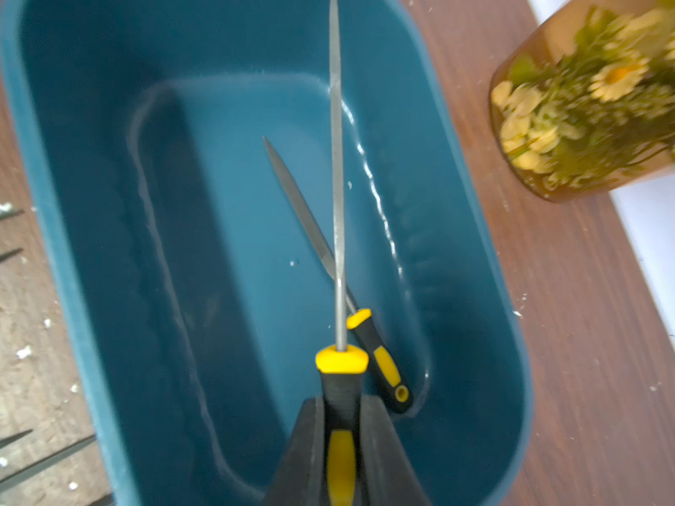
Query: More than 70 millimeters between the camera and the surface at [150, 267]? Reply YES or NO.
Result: YES.
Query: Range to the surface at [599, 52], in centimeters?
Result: 19.7 centimeters.
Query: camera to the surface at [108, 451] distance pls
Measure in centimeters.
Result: 7.5 centimeters.
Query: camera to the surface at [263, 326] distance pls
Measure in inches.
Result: 6.3 inches.
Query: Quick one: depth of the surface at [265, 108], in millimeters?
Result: 183 millimeters.
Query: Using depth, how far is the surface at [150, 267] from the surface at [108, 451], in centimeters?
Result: 8.4 centimeters.
